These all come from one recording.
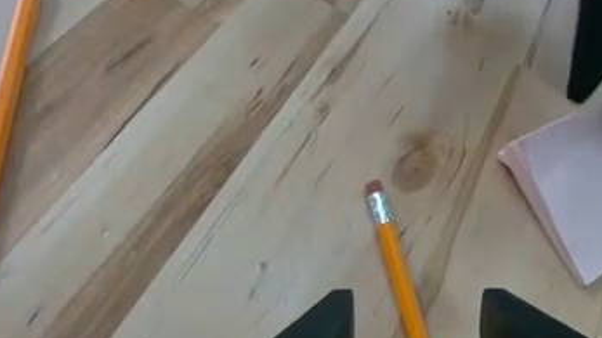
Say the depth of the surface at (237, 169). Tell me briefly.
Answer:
That's 24 cm.
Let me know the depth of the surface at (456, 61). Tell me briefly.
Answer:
Close to 30 cm.
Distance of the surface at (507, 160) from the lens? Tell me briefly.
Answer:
Looks like 27 cm.
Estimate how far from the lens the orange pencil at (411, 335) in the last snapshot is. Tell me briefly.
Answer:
About 22 cm from the camera.
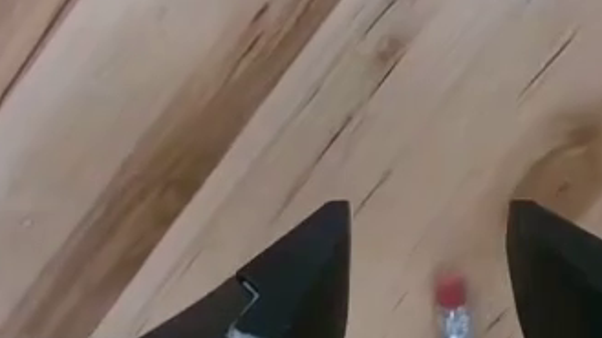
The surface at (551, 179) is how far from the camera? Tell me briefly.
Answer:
Roughly 13 cm from the viewpoint.
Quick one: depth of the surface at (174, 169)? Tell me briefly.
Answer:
Somewhere near 14 cm.
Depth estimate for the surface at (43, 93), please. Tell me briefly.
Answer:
Approximately 14 cm.
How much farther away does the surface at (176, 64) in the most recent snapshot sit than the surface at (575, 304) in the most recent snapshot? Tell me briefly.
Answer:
The surface at (176, 64) in the most recent snapshot is farther by 6 cm.
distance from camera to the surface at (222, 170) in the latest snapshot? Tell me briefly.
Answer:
That's 14 cm.
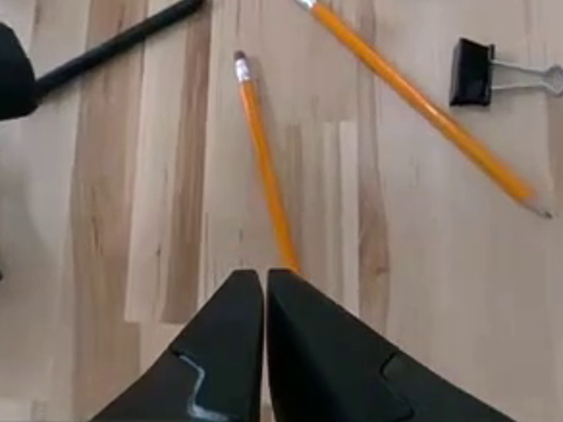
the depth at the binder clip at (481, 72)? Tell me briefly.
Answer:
Approximately 33 cm.
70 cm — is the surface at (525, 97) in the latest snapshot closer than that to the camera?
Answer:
Yep.
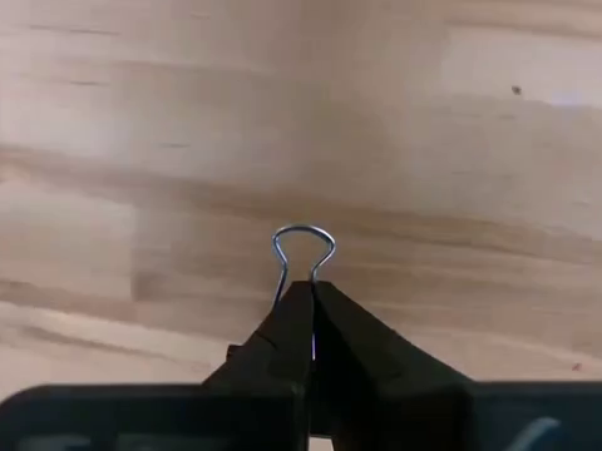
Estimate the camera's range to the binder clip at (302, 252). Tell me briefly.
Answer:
The binder clip at (302, 252) sits about 13 cm away.
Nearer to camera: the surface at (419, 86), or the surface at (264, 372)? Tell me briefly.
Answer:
I'd say the surface at (264, 372).
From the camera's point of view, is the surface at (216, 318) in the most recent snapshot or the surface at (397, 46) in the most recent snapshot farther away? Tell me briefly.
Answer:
The surface at (216, 318) in the most recent snapshot is the more distant one.
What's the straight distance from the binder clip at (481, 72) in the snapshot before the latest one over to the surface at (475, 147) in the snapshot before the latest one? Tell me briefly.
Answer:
Roughly 4 cm.
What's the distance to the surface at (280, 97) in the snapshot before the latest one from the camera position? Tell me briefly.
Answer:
36 cm from the camera.
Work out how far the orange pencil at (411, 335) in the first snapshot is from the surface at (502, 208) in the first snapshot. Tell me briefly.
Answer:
Somewhere around 8 cm.
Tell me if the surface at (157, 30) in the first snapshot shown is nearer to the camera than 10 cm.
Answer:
Nope.
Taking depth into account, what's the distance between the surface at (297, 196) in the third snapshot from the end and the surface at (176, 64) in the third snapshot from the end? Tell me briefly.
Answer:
approx 4 cm
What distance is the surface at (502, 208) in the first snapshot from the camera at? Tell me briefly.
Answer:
Roughly 26 cm.
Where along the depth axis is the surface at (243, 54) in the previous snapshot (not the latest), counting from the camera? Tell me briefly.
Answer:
Its depth is about 37 cm.
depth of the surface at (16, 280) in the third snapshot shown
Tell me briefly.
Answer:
Somewhere near 37 cm.
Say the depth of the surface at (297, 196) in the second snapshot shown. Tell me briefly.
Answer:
14 cm or so.
